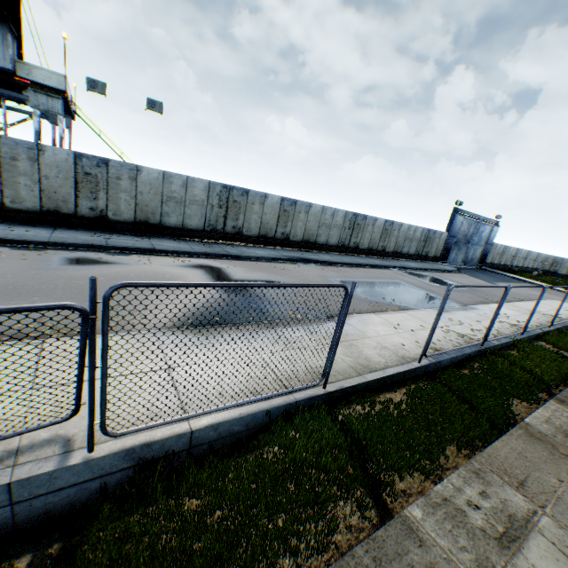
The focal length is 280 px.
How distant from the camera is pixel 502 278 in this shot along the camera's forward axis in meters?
32.5

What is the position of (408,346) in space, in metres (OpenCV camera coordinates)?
(3.65, 1.83, 8.31)

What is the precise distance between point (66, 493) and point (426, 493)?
450cm

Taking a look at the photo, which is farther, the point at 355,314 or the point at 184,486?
the point at 355,314

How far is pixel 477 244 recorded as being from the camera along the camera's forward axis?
118 ft

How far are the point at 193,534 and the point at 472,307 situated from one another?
15.9 metres

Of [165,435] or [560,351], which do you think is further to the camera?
[560,351]

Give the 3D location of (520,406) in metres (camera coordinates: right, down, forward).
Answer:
(5.62, 2.92, 6.75)

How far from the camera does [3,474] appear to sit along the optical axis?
3.00m

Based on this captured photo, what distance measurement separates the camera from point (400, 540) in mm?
3189

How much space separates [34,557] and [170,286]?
2776 mm

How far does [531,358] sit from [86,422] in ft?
40.3

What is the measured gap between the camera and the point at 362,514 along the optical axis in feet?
11.4

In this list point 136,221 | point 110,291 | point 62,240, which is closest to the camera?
point 110,291

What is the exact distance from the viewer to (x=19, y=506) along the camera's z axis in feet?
10.1

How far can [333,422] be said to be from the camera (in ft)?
16.1

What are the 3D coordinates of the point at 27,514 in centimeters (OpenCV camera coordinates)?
(-286, 256, 316)

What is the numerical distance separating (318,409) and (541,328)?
14.2 meters

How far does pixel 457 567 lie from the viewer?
3043 mm

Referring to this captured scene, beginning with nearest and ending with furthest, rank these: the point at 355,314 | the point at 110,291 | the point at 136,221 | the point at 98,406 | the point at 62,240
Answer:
1. the point at 110,291
2. the point at 98,406
3. the point at 355,314
4. the point at 62,240
5. the point at 136,221

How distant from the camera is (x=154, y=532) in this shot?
2.87m

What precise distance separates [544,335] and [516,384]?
7.11 meters

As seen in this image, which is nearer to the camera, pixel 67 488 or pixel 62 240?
pixel 67 488
